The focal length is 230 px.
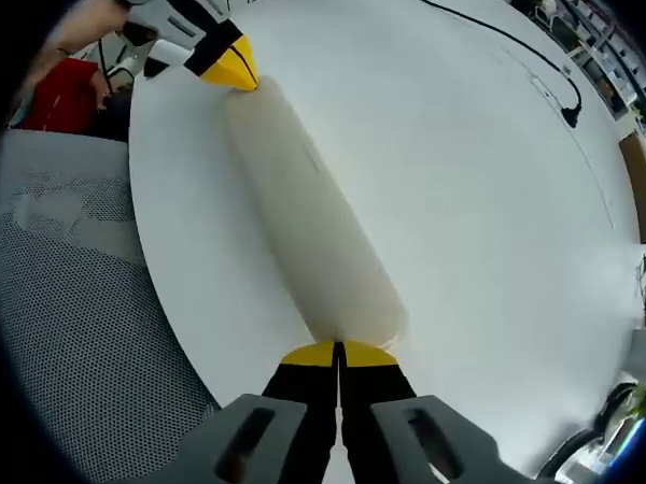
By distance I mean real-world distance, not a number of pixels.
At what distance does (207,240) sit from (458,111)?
0.266 m

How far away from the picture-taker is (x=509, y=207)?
0.509 feet

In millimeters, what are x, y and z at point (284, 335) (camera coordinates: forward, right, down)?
(160, -29, 70)

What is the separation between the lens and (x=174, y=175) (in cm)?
18.9

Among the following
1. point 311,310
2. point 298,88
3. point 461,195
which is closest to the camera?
point 311,310

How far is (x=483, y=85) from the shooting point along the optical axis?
173mm

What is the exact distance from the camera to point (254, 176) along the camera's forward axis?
6.52 inches

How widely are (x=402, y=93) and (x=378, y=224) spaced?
0.138 metres

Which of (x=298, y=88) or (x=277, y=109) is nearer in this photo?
(x=277, y=109)

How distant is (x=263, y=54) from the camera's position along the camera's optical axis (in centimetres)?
20.3

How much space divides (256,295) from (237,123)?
144 mm

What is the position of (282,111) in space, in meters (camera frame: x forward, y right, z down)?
(0.161, -0.033, -0.106)

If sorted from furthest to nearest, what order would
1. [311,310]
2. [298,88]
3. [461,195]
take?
1. [298,88]
2. [461,195]
3. [311,310]

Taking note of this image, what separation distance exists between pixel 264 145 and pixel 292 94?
75mm

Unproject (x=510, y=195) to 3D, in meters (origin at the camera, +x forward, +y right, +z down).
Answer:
(0.156, 0.175, -0.044)

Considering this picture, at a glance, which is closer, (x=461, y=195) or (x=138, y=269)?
(x=461, y=195)

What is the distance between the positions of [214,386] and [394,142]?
26.8cm

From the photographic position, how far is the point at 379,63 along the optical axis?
0.609 ft

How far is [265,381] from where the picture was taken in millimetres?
157

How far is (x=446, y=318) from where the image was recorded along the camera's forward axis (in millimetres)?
150

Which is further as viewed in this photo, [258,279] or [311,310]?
[258,279]

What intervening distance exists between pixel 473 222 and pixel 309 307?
14.5 cm

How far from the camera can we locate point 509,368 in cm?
13.5
